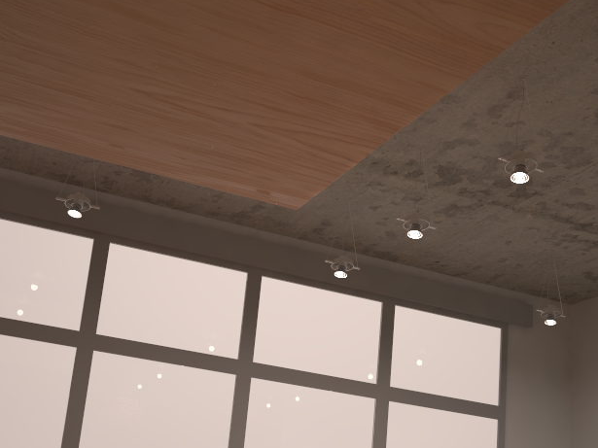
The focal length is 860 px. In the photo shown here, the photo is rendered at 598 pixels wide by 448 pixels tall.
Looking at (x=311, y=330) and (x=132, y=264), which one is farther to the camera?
(x=311, y=330)

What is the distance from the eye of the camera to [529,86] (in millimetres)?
3847

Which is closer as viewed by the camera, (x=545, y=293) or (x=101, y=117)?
(x=101, y=117)

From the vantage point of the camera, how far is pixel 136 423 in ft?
16.6

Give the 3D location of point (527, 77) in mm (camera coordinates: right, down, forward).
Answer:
(977, -620, 3784)

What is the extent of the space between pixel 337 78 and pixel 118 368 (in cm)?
322

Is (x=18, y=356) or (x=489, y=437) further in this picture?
(x=489, y=437)

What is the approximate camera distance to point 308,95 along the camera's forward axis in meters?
2.52

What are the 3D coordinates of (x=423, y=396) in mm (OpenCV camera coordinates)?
(873, 1204, 5929)

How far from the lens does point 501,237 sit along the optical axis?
18.2ft

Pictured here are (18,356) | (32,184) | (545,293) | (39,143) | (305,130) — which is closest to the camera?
(305,130)

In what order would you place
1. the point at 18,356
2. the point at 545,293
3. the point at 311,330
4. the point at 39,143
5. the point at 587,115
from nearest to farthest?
the point at 39,143 → the point at 587,115 → the point at 18,356 → the point at 311,330 → the point at 545,293

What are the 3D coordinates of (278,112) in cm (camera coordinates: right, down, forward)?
(-6, -33, 263)

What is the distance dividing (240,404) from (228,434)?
21 centimetres

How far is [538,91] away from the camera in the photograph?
389 cm

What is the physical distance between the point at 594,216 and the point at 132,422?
3.00m

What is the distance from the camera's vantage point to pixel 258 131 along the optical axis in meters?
2.76

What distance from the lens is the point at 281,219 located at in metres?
5.58

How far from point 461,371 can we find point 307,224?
5.28 feet

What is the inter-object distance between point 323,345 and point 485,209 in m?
1.43

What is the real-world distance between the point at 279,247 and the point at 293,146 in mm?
2974

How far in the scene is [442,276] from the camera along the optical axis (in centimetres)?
631

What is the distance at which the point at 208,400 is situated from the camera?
5.29 m
